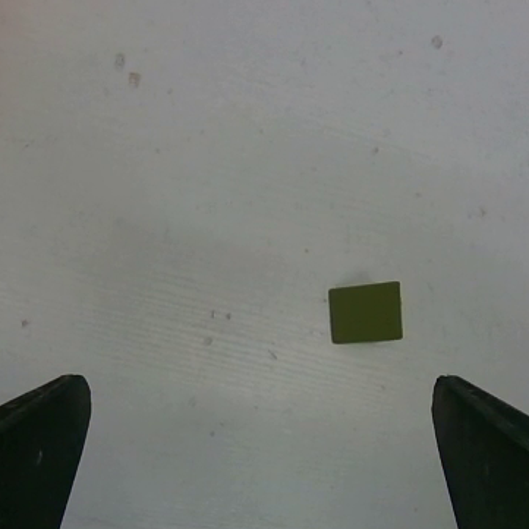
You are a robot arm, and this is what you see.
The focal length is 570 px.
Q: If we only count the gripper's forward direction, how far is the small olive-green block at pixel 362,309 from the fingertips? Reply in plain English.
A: Along the tool axis, the small olive-green block at pixel 362,309 sits beyond the tool tip by 11.8 centimetres.
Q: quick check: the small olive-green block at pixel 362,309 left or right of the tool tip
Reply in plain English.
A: The lateral correction needed for the small olive-green block at pixel 362,309 is to the right.
